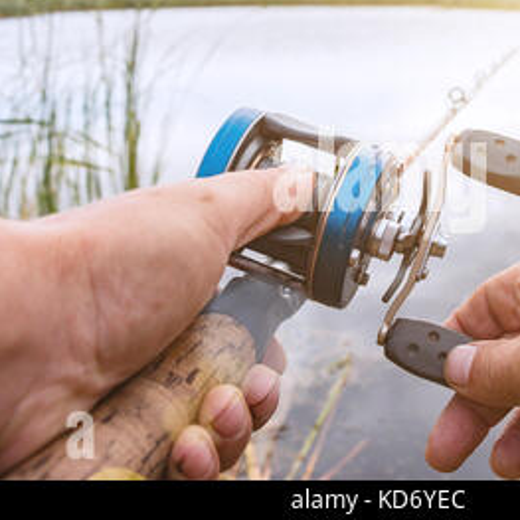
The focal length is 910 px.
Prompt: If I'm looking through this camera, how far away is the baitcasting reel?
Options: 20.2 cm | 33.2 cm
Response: 33.2 cm

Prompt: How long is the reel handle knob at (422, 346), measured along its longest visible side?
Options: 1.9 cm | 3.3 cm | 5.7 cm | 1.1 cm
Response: 3.3 cm

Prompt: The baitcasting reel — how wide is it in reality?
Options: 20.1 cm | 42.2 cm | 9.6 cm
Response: 9.6 cm

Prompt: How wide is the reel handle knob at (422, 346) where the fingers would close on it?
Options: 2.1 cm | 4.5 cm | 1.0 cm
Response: 2.1 cm

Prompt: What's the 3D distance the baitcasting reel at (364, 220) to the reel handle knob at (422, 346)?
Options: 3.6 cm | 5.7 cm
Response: 5.7 cm

